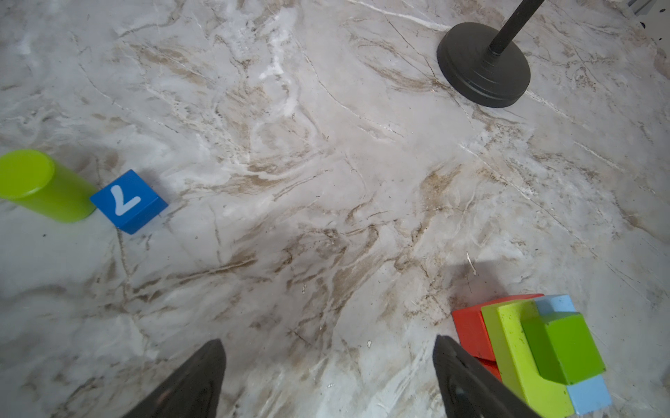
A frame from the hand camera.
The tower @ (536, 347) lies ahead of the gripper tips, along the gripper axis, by 3 cm.
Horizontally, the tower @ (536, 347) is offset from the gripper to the right.
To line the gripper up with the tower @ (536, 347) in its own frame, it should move 12 cm to the right and 4 cm down.
